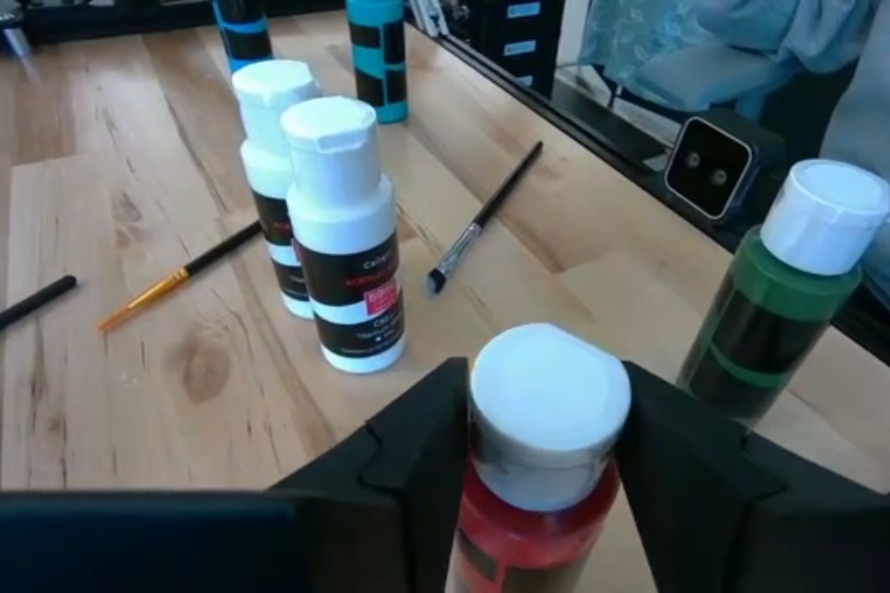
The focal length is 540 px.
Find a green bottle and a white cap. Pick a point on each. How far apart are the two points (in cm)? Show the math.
Green bottle: pixel (791, 279), depth ≈ 14.9 cm
White cap: pixel (831, 208), depth ≈ 13.6 cm
Difference across the image ≈ 1.8 cm
Depth difference = 14.9 - 13.6 = 1.3 cm
Total distance = sqrt(difference across the image^2 + depth difference^2) = sqrt(1.8^2 + 1.3^2) = 2.2 cm
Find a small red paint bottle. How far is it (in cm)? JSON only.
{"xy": [549, 384], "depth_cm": 8.7}
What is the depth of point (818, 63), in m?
0.621
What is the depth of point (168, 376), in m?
0.204
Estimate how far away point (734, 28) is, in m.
0.649
